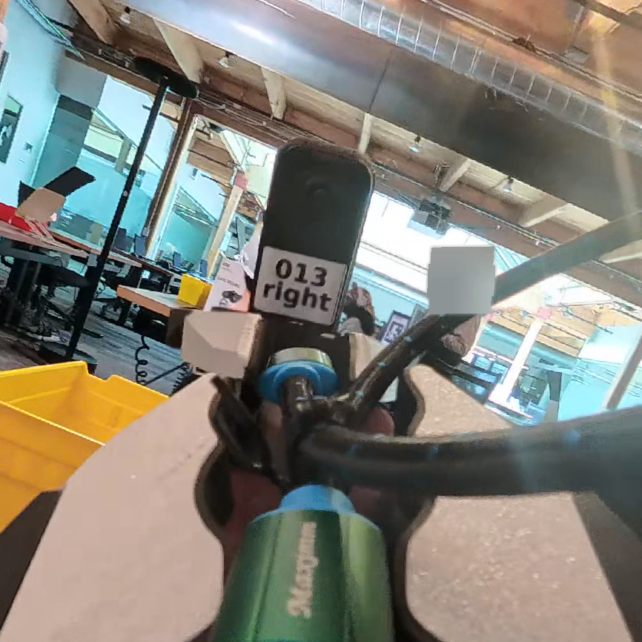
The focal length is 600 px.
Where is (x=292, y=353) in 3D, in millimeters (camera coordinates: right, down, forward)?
(-7, 10, 152)

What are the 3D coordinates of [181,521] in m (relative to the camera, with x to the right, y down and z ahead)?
(-0.020, 0.030, 0.082)

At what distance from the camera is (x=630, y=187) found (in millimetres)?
4402

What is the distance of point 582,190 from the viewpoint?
14.683ft

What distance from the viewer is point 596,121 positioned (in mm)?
3942

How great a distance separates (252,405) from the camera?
0.146 m

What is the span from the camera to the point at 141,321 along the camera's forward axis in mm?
2063

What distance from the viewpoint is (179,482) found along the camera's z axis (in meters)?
0.090

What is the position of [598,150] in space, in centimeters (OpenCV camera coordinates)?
(189.2, -108.4, 435.6)

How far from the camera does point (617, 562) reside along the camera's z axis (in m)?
0.075

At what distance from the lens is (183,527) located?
3.17 inches

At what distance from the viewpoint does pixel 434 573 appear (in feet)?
0.239
